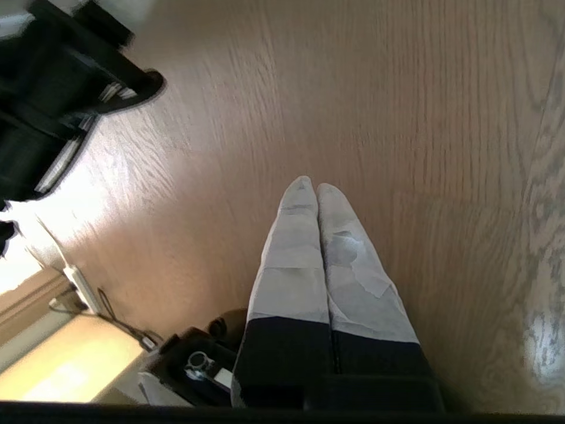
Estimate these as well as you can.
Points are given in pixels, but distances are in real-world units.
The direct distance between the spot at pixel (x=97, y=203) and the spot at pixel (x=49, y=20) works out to 71.0 centimeters.
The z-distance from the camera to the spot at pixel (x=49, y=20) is 23.9 centimeters.
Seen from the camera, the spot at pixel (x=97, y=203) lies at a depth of 88.3 centimeters.
